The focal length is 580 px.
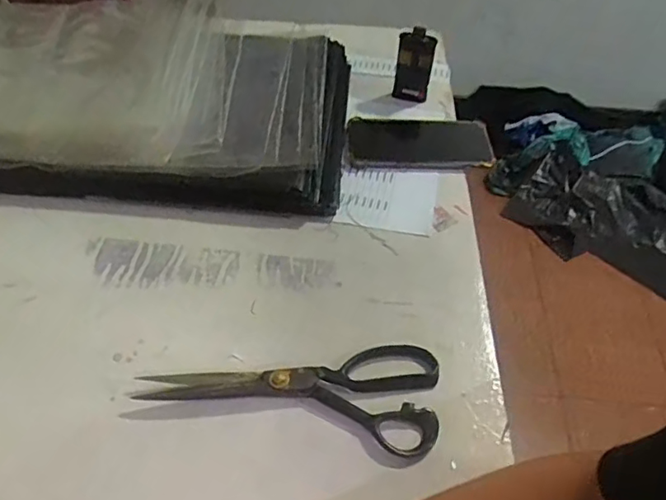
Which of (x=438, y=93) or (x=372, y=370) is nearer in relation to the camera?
(x=372, y=370)

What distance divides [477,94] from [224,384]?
5.628 ft

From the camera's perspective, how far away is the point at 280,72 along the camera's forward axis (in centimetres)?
68.5

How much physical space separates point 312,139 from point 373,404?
0.942 ft

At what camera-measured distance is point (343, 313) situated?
53.0 centimetres

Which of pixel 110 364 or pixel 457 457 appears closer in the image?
pixel 457 457

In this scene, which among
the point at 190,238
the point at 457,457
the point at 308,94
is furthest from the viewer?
the point at 308,94

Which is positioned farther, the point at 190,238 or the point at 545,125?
the point at 545,125

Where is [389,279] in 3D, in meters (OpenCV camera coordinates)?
(0.054, 0.028, 0.557)

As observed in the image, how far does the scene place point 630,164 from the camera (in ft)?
5.517

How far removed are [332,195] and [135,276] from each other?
0.212m

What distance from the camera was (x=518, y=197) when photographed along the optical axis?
1.698 m

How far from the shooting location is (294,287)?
549 millimetres

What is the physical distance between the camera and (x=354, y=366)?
1.602ft

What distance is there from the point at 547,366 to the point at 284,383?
1.168m

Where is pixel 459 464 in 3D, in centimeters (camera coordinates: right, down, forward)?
(9.7, 16.4, 44.4)

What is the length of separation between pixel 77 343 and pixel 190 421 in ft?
0.425

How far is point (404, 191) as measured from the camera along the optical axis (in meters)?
0.625

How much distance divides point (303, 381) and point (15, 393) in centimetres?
23.8

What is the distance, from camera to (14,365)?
494mm

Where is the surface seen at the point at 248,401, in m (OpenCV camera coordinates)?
(-0.068, 0.122, 0.466)

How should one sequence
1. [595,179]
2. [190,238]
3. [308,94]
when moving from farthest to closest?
[595,179] → [308,94] → [190,238]

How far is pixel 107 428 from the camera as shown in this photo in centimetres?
46.3
